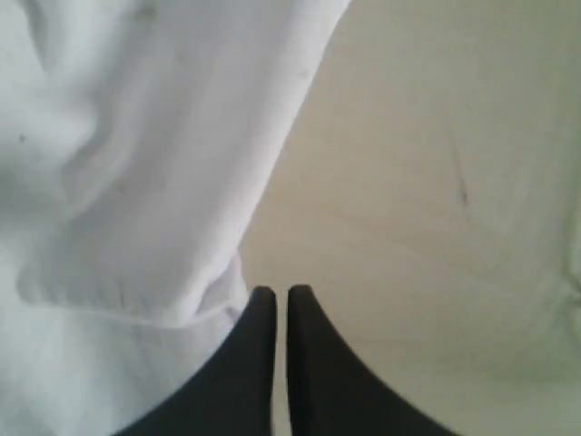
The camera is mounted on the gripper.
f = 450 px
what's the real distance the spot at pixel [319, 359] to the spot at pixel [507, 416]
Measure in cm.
17 centimeters or so.

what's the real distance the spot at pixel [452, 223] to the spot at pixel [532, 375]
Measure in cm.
9 centimeters or so.

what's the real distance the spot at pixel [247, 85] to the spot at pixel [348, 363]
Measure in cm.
9 centimeters or so.

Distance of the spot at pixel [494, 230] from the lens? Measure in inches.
Estimated at 7 inches.

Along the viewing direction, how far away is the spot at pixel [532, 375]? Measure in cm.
It's roughly 20 centimeters from the lens.

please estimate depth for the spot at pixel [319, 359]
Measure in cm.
8 centimeters from the camera.

